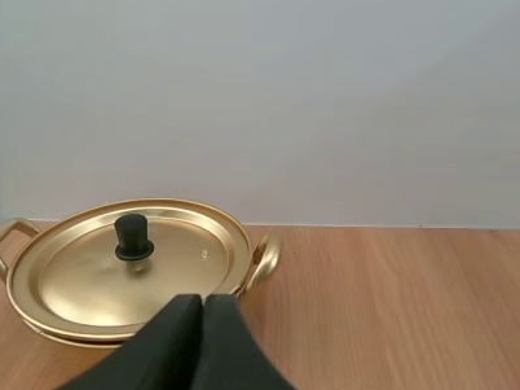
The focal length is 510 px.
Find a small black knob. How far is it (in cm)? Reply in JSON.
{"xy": [132, 237], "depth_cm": 34.6}
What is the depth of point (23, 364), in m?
0.370
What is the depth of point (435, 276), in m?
0.452
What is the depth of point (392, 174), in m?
0.501
